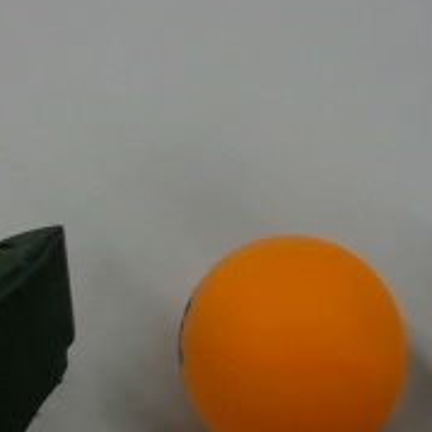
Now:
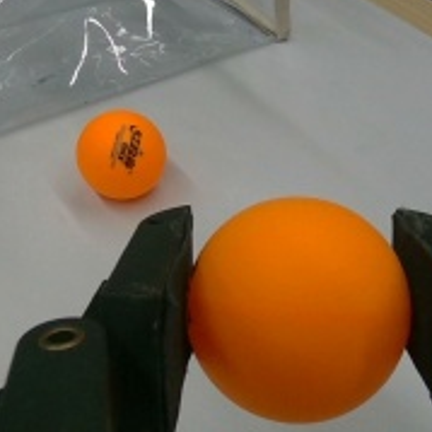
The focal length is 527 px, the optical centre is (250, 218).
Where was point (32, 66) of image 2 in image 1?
out of view
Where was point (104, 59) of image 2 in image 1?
out of view
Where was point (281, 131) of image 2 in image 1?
out of view
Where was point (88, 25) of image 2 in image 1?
out of view
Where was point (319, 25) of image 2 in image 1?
out of view
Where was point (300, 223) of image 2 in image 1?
moved
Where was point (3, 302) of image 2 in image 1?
out of view
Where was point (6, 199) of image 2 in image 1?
out of view
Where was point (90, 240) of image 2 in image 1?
out of view
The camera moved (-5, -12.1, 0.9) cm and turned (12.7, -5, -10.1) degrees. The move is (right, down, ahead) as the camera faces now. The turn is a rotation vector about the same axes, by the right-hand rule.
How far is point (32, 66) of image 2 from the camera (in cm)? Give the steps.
Same point in image 1: out of view, so can't triangulate
Depth by eye ~ 31.2 cm
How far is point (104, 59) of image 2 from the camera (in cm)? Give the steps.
Same point in image 1: out of view, so can't triangulate
Depth by eye ~ 32.5 cm
